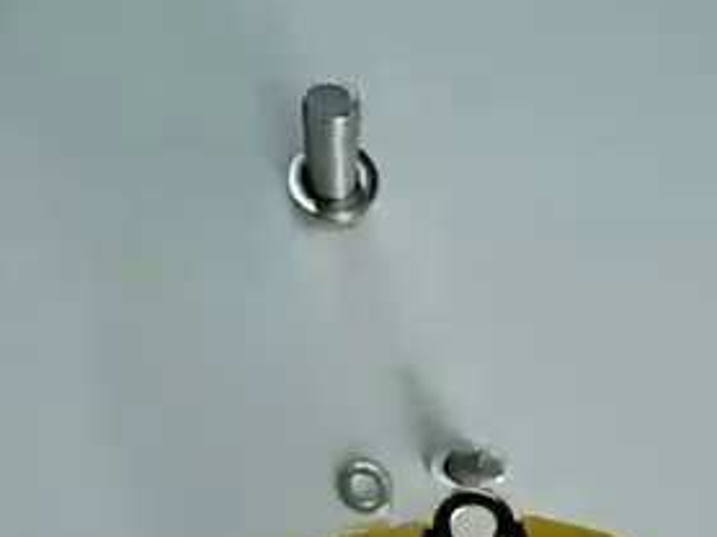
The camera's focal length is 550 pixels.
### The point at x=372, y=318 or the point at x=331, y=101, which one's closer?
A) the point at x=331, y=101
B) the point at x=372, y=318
A)

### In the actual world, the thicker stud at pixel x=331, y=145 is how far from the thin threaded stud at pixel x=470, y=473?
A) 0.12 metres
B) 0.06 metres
A)

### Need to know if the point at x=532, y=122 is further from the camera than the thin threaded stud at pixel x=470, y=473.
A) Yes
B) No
A)

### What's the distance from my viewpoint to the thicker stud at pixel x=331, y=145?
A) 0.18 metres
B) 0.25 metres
A)

